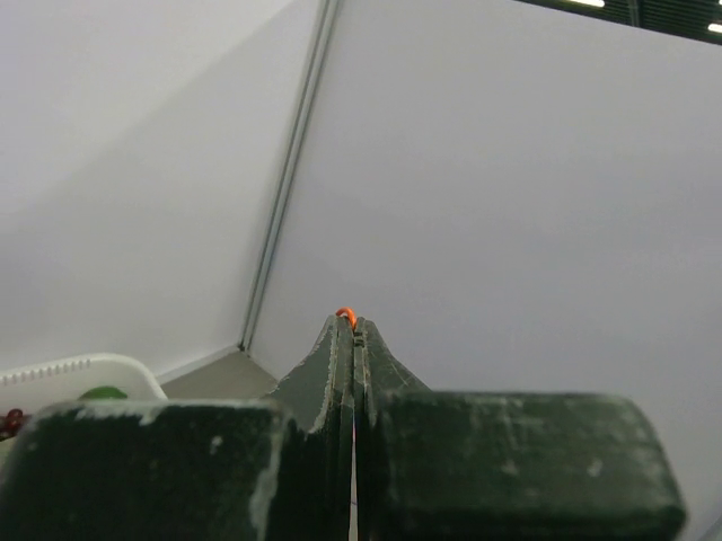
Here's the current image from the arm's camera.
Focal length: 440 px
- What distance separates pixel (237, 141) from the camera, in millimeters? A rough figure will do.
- Seen from the camera, pixel (237, 141) lies at a depth of 872 millimetres.
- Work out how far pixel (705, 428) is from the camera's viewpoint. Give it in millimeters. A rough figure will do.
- The estimated depth of pixel (705, 428) from the camera is 675 millimetres.
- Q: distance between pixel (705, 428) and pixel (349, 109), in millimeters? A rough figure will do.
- The direct distance between pixel (705, 428) and pixel (349, 109) works out to 839 millimetres.
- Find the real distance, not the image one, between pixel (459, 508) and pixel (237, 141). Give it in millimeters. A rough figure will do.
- The distance from pixel (459, 508) to pixel (237, 141) is 921 millimetres.
